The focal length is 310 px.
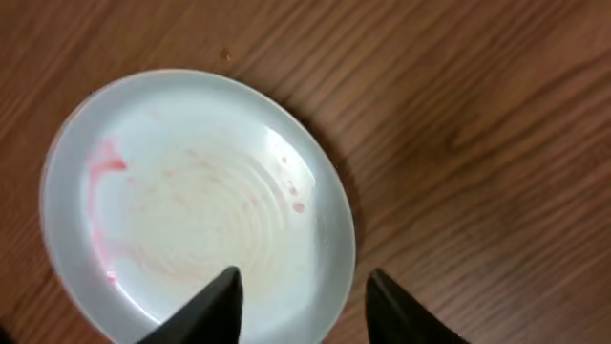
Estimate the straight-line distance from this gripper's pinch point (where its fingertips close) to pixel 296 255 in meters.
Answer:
0.096

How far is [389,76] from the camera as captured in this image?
169 mm

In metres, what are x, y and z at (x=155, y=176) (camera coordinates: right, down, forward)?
(-0.095, 0.004, 0.199)

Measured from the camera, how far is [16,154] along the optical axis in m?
0.220

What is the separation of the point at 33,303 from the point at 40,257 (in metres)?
0.039

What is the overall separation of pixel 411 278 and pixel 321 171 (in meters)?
0.082

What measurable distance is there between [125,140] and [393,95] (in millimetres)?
168

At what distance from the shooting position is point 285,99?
0.591ft

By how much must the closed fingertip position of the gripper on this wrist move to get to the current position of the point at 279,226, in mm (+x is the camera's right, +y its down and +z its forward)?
(-14, -1, 93)

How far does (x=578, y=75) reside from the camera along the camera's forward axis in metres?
0.152

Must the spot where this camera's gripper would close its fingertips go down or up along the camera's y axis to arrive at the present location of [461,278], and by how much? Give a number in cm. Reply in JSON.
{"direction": "down", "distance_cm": 2.7}

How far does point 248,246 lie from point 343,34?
0.136 m

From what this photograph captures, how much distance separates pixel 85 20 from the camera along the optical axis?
19.7cm

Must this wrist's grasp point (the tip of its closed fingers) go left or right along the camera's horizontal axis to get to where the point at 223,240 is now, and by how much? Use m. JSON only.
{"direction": "left", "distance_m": 0.050}

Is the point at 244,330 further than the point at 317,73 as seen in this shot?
Yes

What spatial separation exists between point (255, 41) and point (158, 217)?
0.418 ft

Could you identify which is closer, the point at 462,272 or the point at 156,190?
the point at 462,272

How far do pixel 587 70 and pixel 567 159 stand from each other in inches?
1.74

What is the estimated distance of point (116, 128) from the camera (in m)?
0.198

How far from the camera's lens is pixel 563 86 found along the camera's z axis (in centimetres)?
15.4

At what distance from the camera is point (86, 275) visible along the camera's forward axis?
222 millimetres

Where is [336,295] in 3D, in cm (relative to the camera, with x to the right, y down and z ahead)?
(2.1, 7.6, 18.9)

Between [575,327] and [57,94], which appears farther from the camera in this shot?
[57,94]

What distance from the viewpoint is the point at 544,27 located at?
6.00 inches

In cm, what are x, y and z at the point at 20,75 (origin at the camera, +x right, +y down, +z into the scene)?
(-19.4, -6.5, 21.1)
